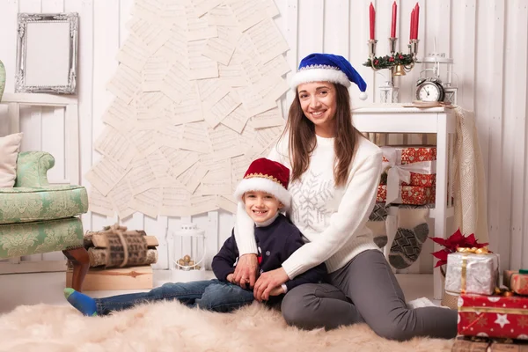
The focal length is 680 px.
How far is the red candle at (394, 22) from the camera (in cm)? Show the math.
Endpoints: (395, 1), (392, 38)
Actual size: about 16.4 cm
Apparent size = sqrt((395 - 392)^2 + (38 - 1)^2) = 37 px
Depth = focal length * actual size / apparent size = 680 * 16.4 / 37 = 301.4 cm
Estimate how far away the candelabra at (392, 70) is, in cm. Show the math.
Endpoints: (390, 37), (390, 103)
Actual size: about 29.5 cm
Apparent size = 103 - 37 = 66 px
Depth = focal length * actual size / apparent size = 680 * 29.5 / 66 = 303.9 cm
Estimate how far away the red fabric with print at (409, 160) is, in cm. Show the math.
Endpoints: (382, 165), (435, 165)
Actual size: about 22.1 cm
Apparent size = 435 - 382 = 53 px
Depth = focal length * actual size / apparent size = 680 * 22.1 / 53 = 283.5 cm
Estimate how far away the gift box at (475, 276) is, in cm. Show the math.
Endpoints: (445, 273), (498, 273)
Actual size: about 13.8 cm
Apparent size = 498 - 445 = 53 px
Depth = focal length * actual size / apparent size = 680 * 13.8 / 53 = 177.1 cm
